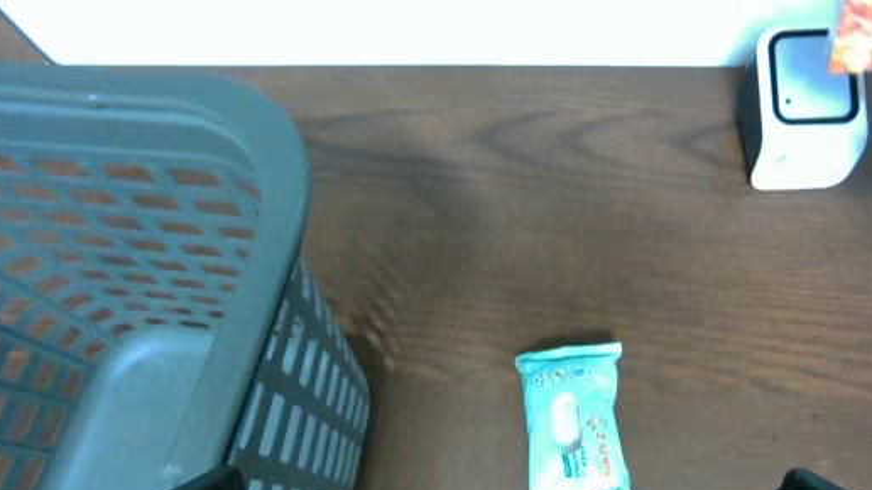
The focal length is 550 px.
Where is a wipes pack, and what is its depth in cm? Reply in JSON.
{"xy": [578, 473], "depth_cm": 39.2}
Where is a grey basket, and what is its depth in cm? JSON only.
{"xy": [158, 364], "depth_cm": 45.9}
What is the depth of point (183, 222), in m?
0.302
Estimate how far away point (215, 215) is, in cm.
28.7
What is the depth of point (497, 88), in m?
0.584
